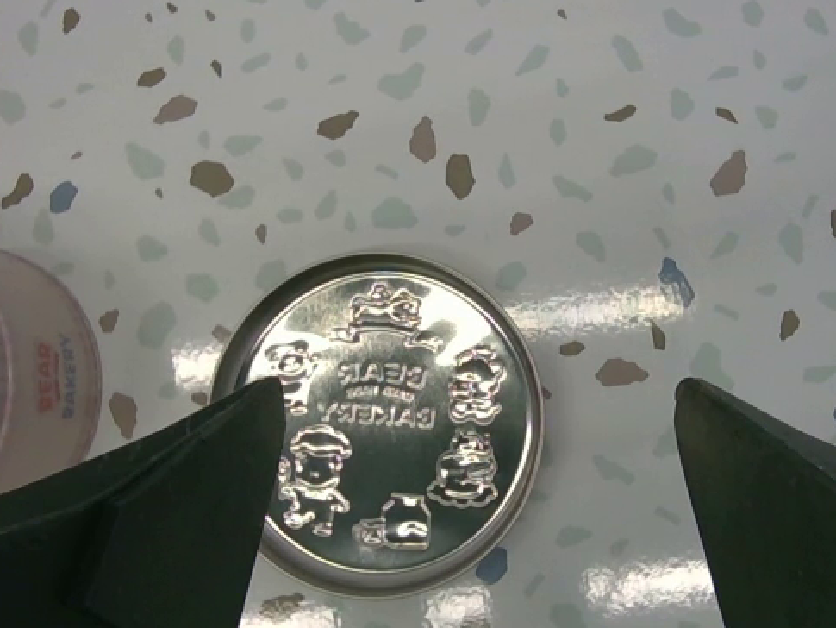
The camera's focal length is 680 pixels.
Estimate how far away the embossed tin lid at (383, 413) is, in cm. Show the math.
Physical span ≈ 14.0 cm
Endpoints: (335, 259), (437, 583)
Apparent span = √((437 - 335)² + (583 - 259)²) = 340 px
Distance = focal length × physical span / apparent span = 680 × 14.0 / 340 = 28.0 cm
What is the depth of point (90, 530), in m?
0.076
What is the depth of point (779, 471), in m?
0.097
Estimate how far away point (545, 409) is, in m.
0.279
